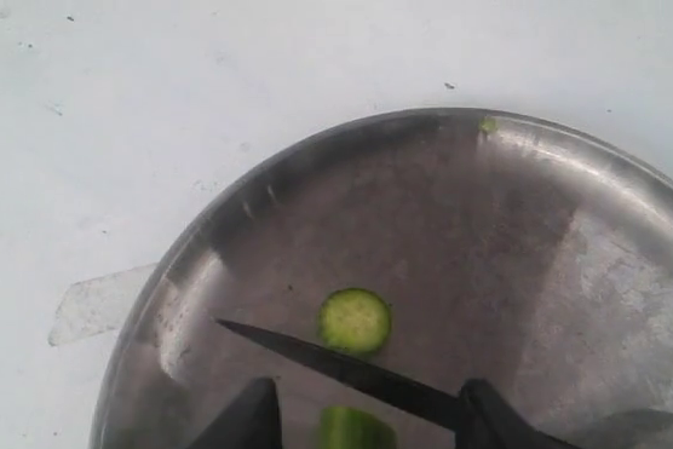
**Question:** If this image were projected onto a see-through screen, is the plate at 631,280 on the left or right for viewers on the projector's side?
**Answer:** right

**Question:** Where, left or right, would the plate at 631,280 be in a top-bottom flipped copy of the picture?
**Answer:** right

